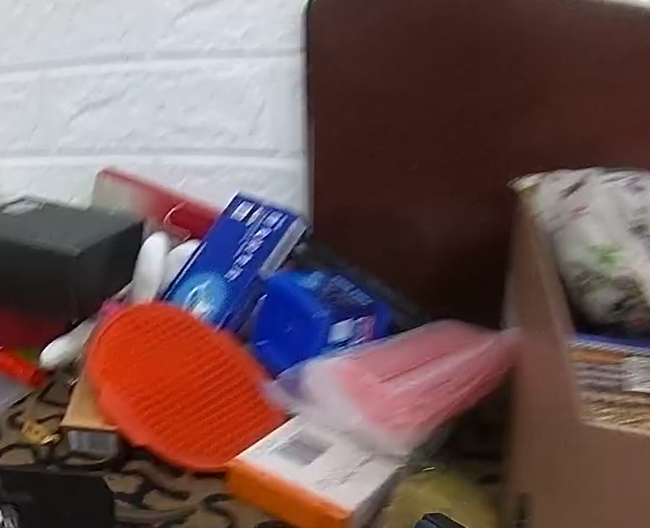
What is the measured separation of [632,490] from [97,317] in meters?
0.324

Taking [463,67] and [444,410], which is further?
[463,67]

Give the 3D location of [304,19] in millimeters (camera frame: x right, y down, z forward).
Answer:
(-9, -173, 439)

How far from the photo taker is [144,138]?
19.61 inches

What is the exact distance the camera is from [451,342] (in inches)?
13.52

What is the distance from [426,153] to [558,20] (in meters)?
0.136

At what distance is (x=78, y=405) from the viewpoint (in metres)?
0.322

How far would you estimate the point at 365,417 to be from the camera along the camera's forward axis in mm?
299

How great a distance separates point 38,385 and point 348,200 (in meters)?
0.250

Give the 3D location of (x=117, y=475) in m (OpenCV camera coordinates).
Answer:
(-0.104, 0.107, 0.307)

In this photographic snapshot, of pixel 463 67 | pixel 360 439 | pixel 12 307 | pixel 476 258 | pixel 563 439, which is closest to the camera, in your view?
pixel 563 439

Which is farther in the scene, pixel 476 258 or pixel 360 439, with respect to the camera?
pixel 476 258

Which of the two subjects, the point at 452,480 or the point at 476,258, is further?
the point at 476,258

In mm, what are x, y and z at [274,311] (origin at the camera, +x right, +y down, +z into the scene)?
(-29, 28, 380)

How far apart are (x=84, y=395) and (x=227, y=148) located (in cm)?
23.4

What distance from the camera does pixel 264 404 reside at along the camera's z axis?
0.347m

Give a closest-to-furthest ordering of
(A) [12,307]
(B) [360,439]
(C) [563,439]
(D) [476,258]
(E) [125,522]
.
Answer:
(C) [563,439] < (E) [125,522] < (B) [360,439] < (A) [12,307] < (D) [476,258]

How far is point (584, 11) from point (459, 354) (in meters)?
0.255

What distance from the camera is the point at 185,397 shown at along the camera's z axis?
0.333 meters

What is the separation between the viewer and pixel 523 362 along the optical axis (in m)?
0.301

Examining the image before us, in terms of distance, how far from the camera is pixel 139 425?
0.309 meters

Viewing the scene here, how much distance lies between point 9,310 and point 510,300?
312 mm

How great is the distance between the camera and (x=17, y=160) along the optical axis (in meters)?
0.520
